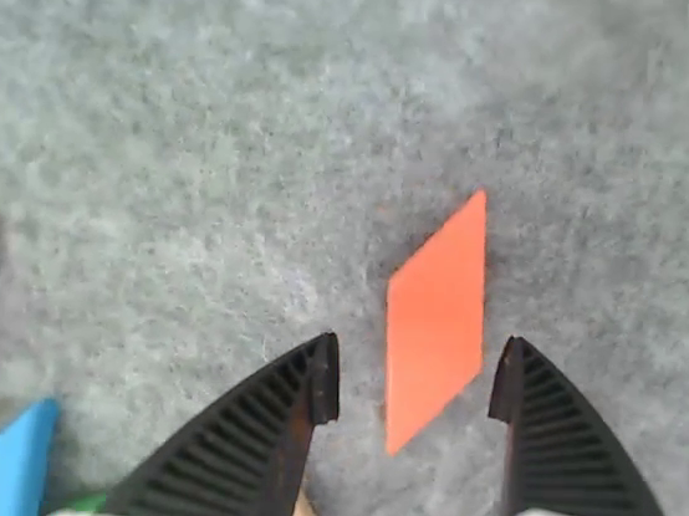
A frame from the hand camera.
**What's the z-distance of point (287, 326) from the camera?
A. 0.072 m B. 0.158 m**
B

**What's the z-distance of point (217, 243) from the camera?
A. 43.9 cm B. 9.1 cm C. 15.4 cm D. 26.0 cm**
C

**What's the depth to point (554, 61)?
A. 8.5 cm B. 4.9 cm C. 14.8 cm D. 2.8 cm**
C

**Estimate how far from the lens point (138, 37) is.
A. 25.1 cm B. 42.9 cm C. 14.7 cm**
C

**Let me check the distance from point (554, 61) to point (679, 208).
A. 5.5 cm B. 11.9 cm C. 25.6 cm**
A

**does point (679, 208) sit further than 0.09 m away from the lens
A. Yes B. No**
A

